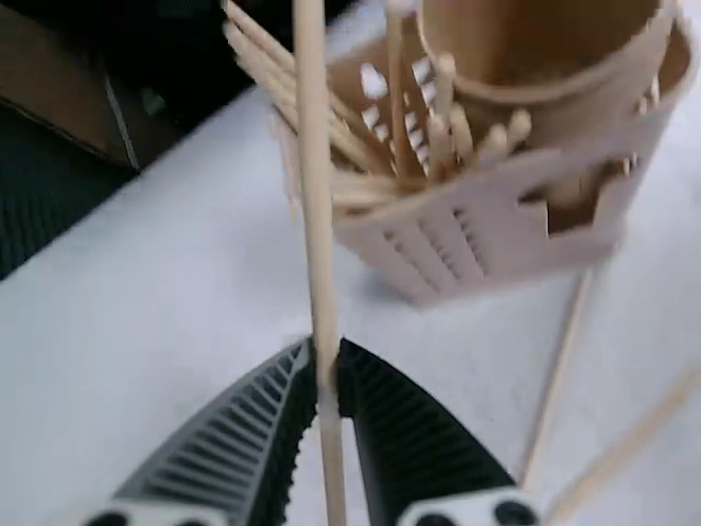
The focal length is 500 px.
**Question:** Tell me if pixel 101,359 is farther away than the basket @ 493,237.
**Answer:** yes

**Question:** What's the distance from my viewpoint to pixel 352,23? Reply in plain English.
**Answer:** Pixel 352,23 appears at a camera distance of 0.356 m.

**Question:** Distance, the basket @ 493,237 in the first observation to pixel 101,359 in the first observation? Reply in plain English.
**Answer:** The real-world distance between the basket @ 493,237 in the first observation and pixel 101,359 in the first observation is approximately 0.322 m.

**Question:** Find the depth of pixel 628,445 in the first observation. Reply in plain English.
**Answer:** The distance from the camera to pixel 628,445 in the first observation is 0.257 m.

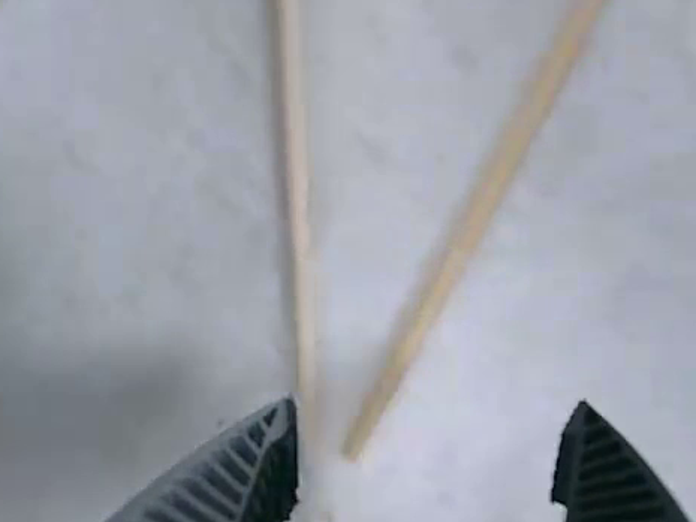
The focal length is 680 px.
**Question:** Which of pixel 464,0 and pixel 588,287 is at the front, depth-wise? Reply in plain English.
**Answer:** In the depth comparison of pixel 464,0 and pixel 588,287, the closer one is pixel 464,0.

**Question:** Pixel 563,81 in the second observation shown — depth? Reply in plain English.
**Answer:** Pixel 563,81 in the second observation shown lies at roughly 0.148 m from the camera.

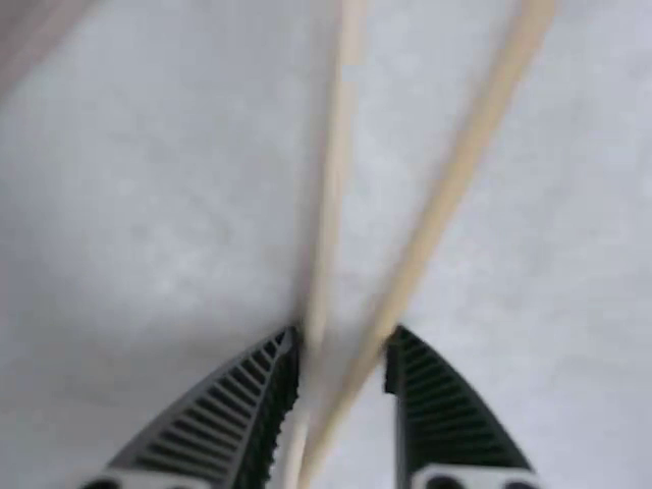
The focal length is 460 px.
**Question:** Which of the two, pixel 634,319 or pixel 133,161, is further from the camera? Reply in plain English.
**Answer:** Of the pair pixel 634,319 and pixel 133,161, the one farther out is pixel 634,319.

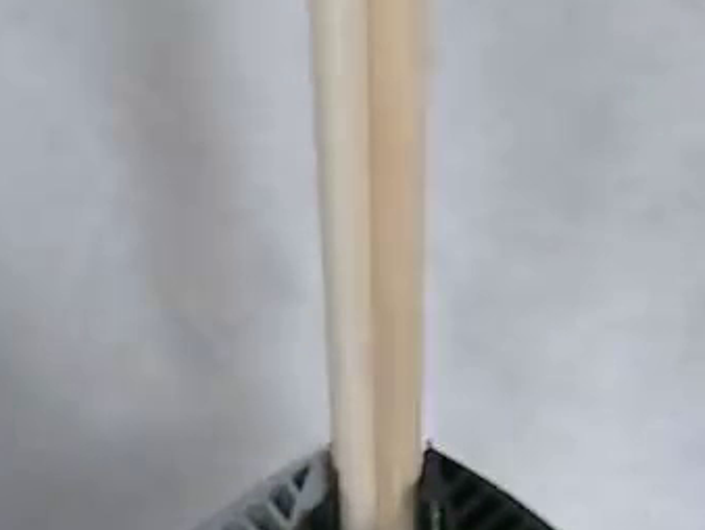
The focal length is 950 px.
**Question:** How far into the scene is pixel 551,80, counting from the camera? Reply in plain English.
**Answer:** The camera's distance to pixel 551,80 comes out to 0.151 m.

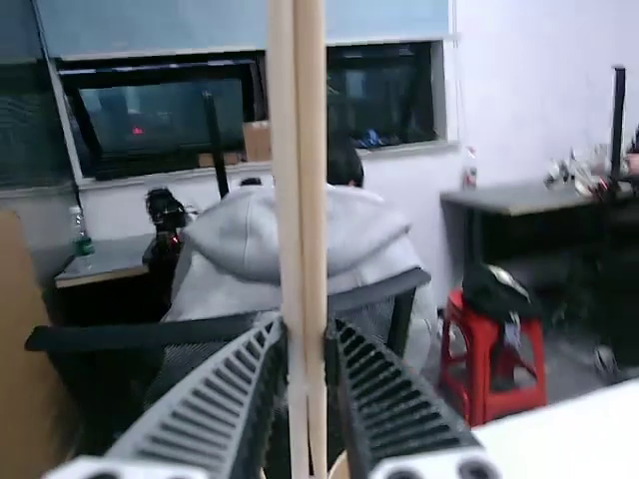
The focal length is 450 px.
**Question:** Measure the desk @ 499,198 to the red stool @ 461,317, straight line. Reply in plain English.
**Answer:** The real-world distance between the desk @ 499,198 and the red stool @ 461,317 is approximately 0.746 m.

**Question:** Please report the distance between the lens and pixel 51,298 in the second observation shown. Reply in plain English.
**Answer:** The scene depth at pixel 51,298 in the second observation shown is 0.165 m.

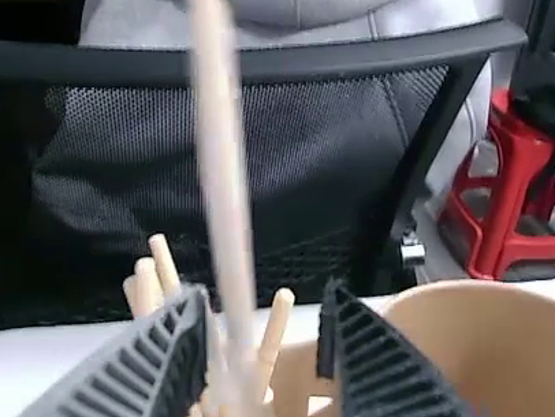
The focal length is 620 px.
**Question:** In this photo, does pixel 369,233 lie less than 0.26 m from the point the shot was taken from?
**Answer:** no

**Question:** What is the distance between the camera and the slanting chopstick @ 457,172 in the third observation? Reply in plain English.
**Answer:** The slanting chopstick @ 457,172 in the third observation appears at a camera distance of 0.109 m.

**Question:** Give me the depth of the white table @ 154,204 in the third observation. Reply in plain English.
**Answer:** The distance between the lens and the white table @ 154,204 in the third observation is 0.107 m.

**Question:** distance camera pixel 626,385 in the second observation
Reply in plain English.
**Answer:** The photo places pixel 626,385 in the second observation at a depth of 0.174 m.

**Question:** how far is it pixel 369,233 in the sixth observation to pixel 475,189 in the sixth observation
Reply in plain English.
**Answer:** The direct distance between pixel 369,233 in the sixth observation and pixel 475,189 in the sixth observation works out to 1.025 m.

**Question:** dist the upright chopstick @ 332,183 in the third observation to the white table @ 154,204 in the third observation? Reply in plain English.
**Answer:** Going straight from the upright chopstick @ 332,183 in the third observation to the white table @ 154,204 in the third observation covers 0.042 m.

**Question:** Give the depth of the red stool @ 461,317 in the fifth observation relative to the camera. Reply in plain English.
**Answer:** The red stool @ 461,317 in the fifth observation is at a depth of 1.426 m.

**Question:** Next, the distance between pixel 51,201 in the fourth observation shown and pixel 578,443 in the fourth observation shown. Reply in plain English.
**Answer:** In the real scene, pixel 51,201 in the fourth observation shown and pixel 578,443 in the fourth observation shown are separated by 0.104 m, point to point.

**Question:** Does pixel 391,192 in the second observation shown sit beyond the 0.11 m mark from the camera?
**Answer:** yes

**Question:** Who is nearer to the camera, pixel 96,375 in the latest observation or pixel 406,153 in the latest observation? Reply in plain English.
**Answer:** Weighing pixel 96,375 in the latest observation against pixel 406,153 in the latest observation for camera distance, the nearer is pixel 96,375 in the latest observation.

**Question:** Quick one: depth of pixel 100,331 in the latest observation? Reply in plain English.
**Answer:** The range from the camera to pixel 100,331 in the latest observation is 0.395 m.

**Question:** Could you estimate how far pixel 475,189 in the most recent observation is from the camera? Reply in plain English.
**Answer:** The distance from the camera to pixel 475,189 in the most recent observation is 1.582 m.

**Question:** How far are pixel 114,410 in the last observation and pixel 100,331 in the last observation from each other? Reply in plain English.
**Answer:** Pixel 114,410 in the last observation and pixel 100,331 in the last observation sit about 0.321 m from each other.

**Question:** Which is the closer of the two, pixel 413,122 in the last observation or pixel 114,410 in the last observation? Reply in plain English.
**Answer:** Between pixel 413,122 in the last observation and pixel 114,410 in the last observation, the one more in the foreground is pixel 114,410 in the last observation.

